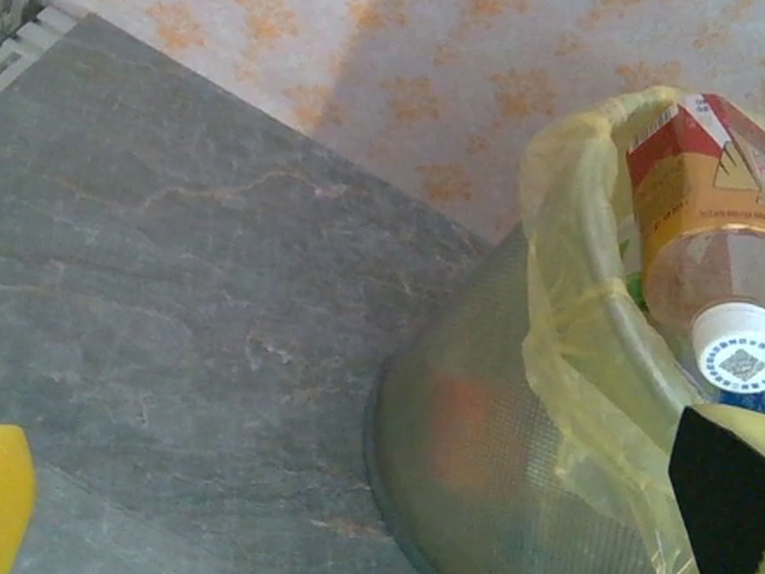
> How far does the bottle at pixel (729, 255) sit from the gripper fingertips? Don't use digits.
twenty-three centimetres
